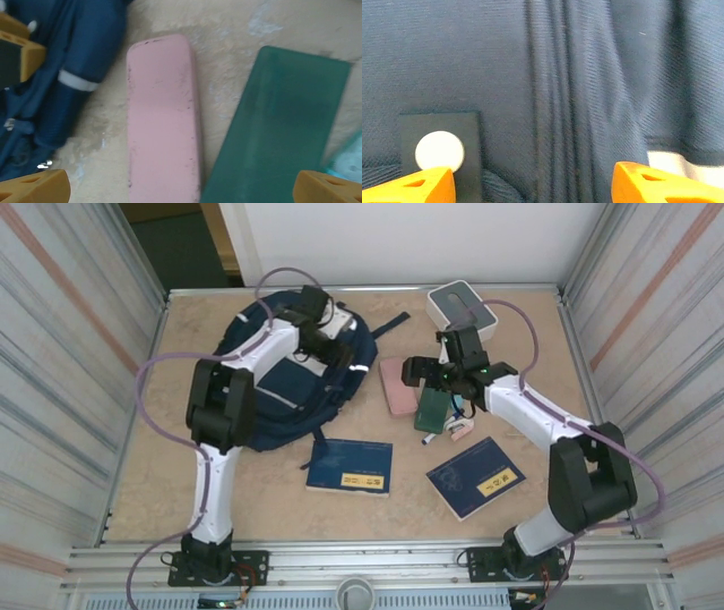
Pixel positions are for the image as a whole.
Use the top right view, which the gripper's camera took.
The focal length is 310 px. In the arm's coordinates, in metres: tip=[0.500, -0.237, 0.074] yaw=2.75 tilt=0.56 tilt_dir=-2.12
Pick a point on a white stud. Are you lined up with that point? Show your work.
White stud: at (440, 152)
Where the gripper would land: (530, 177)
Error right in the image ~ -0.027 m
Error up in the image ~ 0.008 m
Image right, in the arm's axes = (cos(yaw), sin(yaw)) = (cos(2.75), sin(2.75)) = (-0.924, 0.382)
Image up, in the arm's axes = (-sin(yaw), cos(yaw)) = (-0.382, -0.924)
Move = error right * image right + error up * image up = -0.027 * (-0.924, 0.382) + 0.008 * (-0.382, -0.924) = (0.022, -0.018) m
Goal = tip + move = (0.500, -0.237) + (0.022, -0.018) = (0.522, -0.255) m
Distance to move = sqrt(0.022**2 + (-0.018)**2) = 0.028 m
Lined up (within 0.02 m)? 0.028 >= 0.02, so no
